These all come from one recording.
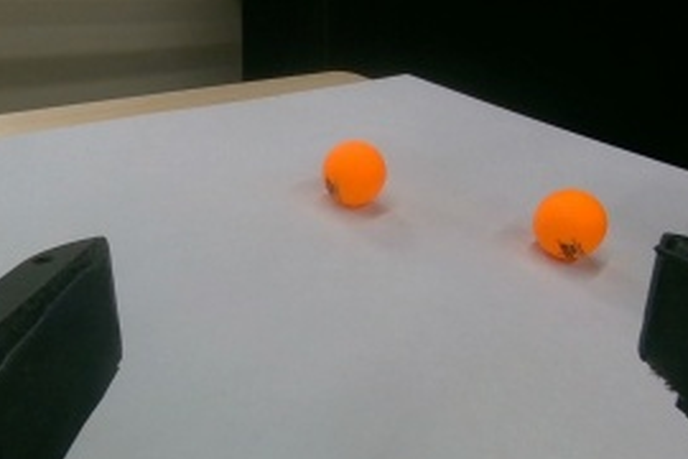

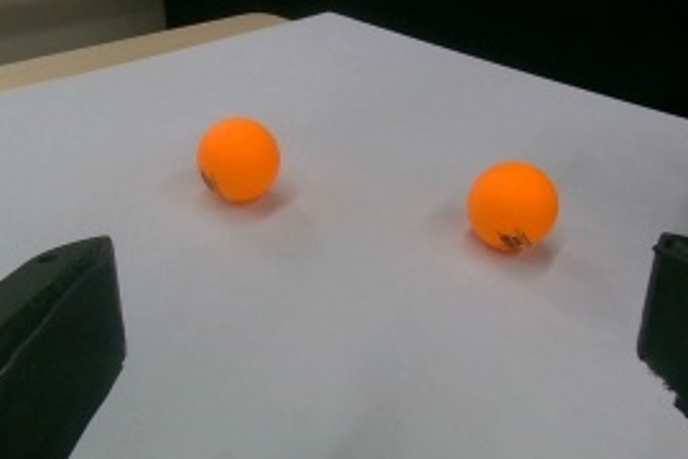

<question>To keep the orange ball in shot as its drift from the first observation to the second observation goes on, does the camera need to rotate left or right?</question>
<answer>left</answer>
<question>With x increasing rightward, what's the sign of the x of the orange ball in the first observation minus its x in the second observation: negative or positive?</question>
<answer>positive</answer>
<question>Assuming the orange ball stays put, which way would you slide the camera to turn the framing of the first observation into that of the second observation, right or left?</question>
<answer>right</answer>
